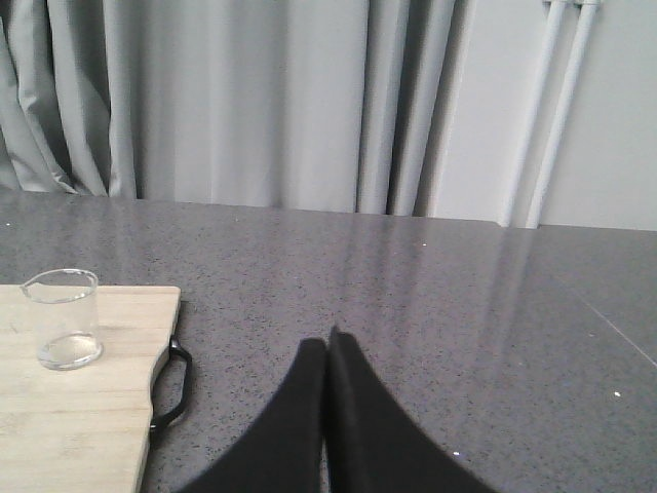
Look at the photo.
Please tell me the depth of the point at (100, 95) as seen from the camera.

Its depth is about 72.9 cm.

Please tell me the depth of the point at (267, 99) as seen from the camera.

Its depth is about 75.1 cm.

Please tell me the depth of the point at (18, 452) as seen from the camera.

Its depth is about 29.8 cm.

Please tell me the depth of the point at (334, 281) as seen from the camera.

Its depth is about 58.4 cm.

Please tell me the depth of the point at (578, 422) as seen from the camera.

Its depth is about 40.0 cm.

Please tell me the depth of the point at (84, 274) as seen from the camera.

Its depth is about 39.0 cm.

